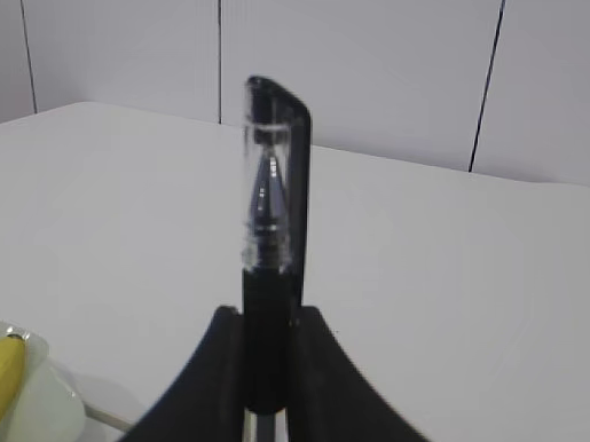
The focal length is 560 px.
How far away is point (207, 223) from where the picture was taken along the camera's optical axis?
0.593 metres

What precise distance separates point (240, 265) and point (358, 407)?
1.453 ft

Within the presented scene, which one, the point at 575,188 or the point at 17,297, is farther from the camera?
the point at 575,188

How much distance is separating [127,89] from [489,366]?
830 millimetres

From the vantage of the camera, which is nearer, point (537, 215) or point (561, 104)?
point (537, 215)

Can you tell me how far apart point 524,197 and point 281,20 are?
0.433m

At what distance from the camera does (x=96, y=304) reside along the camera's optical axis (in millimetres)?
449

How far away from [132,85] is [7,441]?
2.680 feet

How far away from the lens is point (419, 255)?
0.552 m

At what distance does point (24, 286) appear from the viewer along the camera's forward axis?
0.467 metres

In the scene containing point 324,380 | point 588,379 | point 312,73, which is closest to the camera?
point 324,380

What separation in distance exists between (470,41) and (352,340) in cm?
49.9

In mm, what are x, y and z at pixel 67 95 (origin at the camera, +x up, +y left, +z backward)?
(247, 448, -1083)

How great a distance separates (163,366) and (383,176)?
1.482 feet

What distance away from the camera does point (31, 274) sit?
1.588 feet

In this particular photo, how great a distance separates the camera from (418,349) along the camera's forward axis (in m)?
0.418

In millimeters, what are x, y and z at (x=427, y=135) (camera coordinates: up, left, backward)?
(124, -192, -823)

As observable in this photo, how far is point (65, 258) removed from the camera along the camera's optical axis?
512mm

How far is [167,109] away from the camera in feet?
3.273

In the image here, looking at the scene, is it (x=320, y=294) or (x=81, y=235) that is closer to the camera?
(x=320, y=294)

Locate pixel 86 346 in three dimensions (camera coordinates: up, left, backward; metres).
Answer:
(-0.090, 0.150, -0.401)

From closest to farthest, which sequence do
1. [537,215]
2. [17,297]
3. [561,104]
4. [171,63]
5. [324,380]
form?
[324,380]
[17,297]
[537,215]
[561,104]
[171,63]

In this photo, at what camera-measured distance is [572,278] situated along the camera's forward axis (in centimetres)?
52.5
